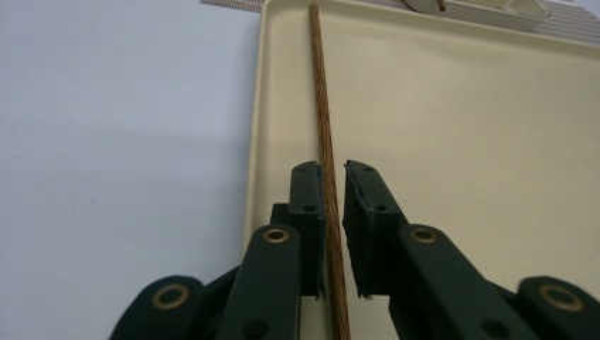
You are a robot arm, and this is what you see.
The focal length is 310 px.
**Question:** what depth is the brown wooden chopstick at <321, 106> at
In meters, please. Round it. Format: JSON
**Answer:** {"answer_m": 0.17}

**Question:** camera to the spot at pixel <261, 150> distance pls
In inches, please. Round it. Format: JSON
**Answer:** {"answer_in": 6}

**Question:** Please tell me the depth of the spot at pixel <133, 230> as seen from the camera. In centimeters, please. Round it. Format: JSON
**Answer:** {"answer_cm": 11}

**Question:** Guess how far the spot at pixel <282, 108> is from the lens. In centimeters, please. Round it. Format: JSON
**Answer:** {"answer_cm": 17}

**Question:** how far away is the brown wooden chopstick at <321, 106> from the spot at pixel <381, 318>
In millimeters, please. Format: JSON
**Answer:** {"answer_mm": 108}

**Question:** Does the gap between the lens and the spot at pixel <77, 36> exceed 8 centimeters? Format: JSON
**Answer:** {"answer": true}

